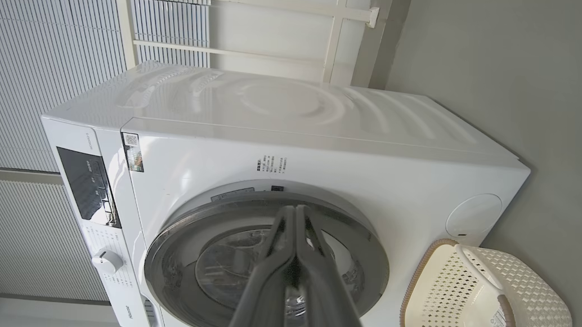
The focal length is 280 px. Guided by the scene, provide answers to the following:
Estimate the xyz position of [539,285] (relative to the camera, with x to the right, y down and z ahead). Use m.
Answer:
(0.393, 0.191, 0.412)

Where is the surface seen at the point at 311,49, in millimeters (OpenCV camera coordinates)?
(89, -518, 1328)

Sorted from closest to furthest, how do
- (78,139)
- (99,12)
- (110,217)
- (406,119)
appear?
(78,139) < (110,217) < (406,119) < (99,12)

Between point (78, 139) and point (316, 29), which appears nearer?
point (78, 139)

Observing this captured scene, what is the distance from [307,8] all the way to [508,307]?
3.891ft

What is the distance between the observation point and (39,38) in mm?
1293

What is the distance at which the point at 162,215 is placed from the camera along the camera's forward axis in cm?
48.7

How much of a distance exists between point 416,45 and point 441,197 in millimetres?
677

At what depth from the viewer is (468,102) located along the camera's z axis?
0.692 meters

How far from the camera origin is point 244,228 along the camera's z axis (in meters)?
0.478

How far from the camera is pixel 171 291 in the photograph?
0.513 meters

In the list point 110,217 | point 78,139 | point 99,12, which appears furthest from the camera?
point 99,12

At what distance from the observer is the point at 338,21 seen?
1212mm

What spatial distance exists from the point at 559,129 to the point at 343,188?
0.375 meters

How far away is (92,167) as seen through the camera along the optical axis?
0.441 m

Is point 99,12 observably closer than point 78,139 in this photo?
No

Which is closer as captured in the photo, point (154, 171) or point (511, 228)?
point (154, 171)

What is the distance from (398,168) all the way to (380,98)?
356mm

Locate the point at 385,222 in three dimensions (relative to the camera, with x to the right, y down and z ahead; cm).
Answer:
(17.7, 11.1, 51.6)

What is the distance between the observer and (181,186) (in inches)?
18.12

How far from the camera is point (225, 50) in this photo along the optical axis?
4.356 ft

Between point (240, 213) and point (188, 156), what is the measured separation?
0.120 meters

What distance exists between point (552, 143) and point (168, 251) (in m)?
0.686
